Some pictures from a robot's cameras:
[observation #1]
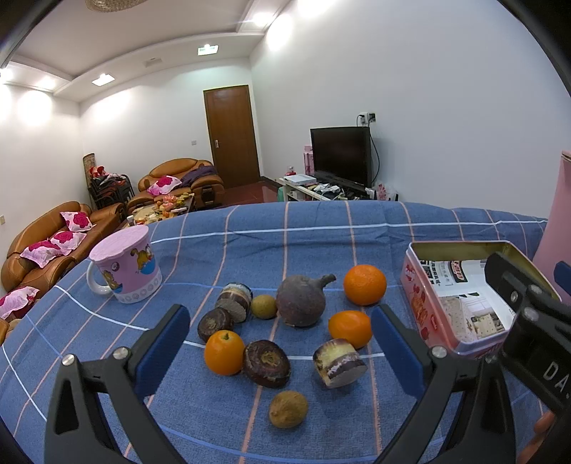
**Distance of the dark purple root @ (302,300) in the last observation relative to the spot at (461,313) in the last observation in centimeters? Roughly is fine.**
That's roughly 18 centimetres.

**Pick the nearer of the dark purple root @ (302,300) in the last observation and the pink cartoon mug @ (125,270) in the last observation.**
The dark purple root, it seems.

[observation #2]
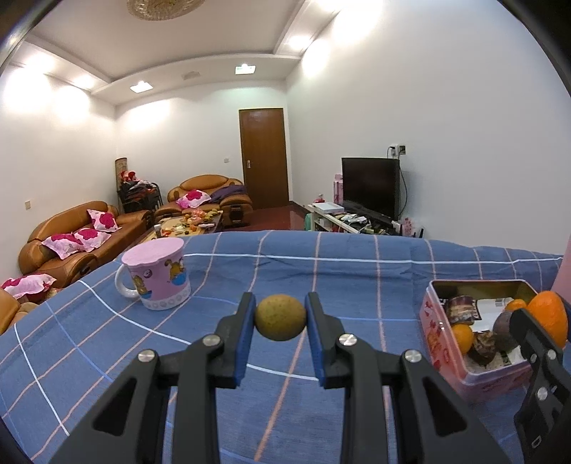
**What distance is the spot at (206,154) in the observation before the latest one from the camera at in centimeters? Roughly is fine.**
The depth is 374 centimetres.

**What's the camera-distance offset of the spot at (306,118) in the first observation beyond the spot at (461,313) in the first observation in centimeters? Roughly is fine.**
204 centimetres farther.

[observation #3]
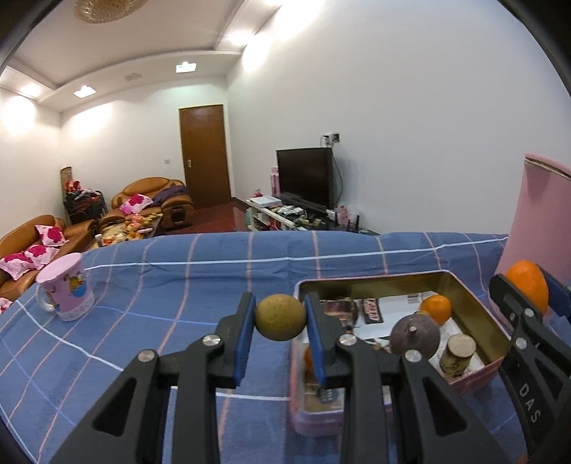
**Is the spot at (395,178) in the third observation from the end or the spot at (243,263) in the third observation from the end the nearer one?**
The nearer one is the spot at (243,263) in the third observation from the end.

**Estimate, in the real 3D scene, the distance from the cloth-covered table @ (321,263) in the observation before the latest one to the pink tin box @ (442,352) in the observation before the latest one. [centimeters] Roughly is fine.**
~20 centimetres

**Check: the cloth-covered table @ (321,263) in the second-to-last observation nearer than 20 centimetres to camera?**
no

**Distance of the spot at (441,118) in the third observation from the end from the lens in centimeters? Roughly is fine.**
Around 81 centimetres.

